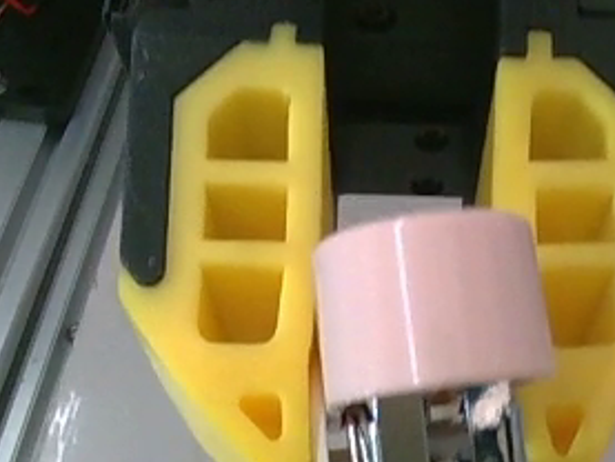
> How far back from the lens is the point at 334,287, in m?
0.080 meters
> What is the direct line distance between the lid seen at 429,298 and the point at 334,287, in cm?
1.0 centimeters
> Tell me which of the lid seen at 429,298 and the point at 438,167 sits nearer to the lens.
the lid seen at 429,298
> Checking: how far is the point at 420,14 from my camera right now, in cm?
13.8 centimeters
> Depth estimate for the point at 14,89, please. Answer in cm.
41.0 centimeters
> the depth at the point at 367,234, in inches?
3.1 inches
